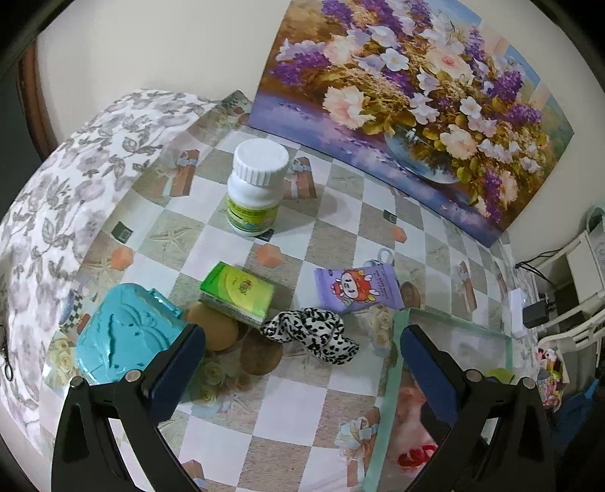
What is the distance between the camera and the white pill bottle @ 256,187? I'd say 19.6 cm.
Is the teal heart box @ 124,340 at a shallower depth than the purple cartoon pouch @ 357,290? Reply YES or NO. YES
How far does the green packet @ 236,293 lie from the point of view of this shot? Close to 19.4 cm.
